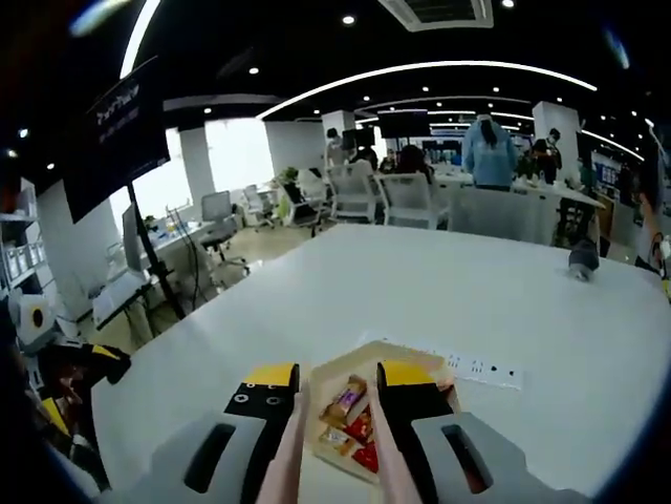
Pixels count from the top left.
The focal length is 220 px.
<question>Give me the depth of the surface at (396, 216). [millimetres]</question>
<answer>around 1812 mm</answer>
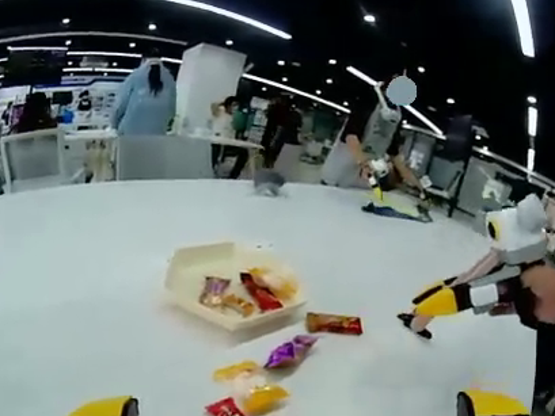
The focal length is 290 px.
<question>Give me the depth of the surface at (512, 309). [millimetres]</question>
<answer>around 275 mm</answer>
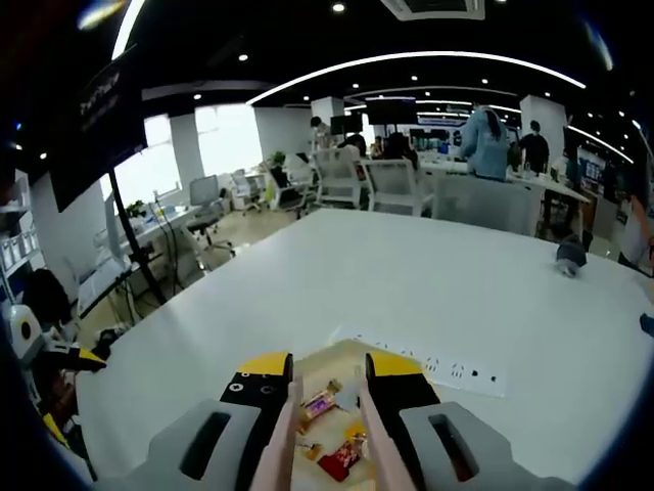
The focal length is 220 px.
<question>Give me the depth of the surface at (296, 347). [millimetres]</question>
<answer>around 328 mm</answer>
